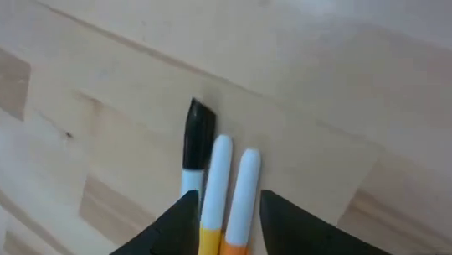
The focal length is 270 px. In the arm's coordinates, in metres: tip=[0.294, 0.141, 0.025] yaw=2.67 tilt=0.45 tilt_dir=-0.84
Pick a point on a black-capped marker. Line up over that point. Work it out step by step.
Black-capped marker: at (196, 147)
Spot straight below the gripper: (250, 177)
Offset right in the picture ≈ -0.031 m
Offset up in the picture ≈ 0.014 m
Picture right, in the arm's axes = (cos(yaw), sin(yaw)) = (cos(2.67), sin(2.67)) = (-0.891, 0.454)
Picture up, in the arm's axes = (-sin(yaw), cos(yaw)) = (-0.454, -0.891)
Move = offset right × picture right + offset up × picture up = -0.031 × (-0.891, 0.454) + 0.014 × (-0.454, -0.891) = (0.021, -0.027) m
Target = tip + move = (0.294, 0.141) + (0.021, -0.027) = (0.315, 0.114) m
Distance to move = √(0.021² + (-0.027)²) = 0.034 m
Lined up already (within 0.02 m)? 0.034 ≥ 0.02, so no
